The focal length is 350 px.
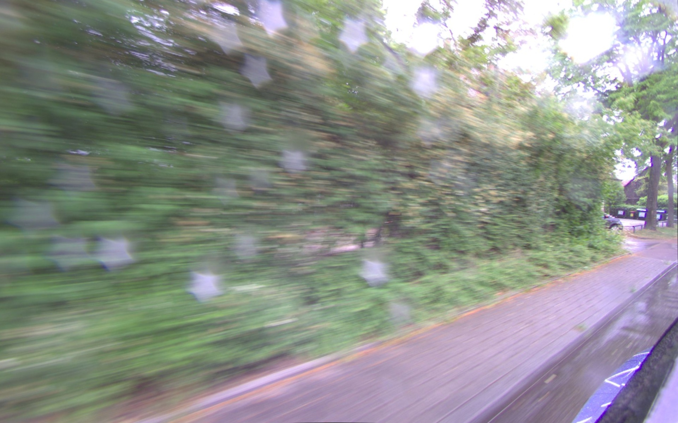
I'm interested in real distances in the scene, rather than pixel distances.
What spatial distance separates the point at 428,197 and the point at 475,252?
2.13 meters

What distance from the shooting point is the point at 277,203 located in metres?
3.43

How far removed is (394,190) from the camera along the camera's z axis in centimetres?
499

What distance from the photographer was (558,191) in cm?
876

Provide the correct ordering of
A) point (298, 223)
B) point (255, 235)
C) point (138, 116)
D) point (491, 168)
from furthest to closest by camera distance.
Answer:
1. point (491, 168)
2. point (298, 223)
3. point (255, 235)
4. point (138, 116)

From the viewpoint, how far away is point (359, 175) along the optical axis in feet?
13.5

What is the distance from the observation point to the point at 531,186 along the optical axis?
7.58 m

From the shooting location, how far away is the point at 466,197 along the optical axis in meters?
5.77

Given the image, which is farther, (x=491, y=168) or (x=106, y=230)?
(x=491, y=168)

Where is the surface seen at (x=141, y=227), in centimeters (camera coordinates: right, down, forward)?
(-140, 14, 254)

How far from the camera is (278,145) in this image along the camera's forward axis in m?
3.29

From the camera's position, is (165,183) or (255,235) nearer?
(165,183)

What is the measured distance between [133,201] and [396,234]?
3.42 m

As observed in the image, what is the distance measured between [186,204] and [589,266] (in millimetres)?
8899

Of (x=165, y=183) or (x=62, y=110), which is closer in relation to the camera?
(x=62, y=110)

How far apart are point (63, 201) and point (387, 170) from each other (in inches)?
139

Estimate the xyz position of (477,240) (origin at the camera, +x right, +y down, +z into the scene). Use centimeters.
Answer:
(252, 55, 618)

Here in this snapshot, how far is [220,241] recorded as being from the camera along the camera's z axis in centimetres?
302

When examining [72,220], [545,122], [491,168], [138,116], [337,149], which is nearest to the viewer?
[72,220]

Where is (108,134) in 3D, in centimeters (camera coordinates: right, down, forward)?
(-156, -48, 242)

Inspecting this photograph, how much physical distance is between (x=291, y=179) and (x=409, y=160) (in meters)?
2.07

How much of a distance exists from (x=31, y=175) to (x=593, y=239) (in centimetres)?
1151

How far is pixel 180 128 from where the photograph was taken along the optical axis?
107 inches
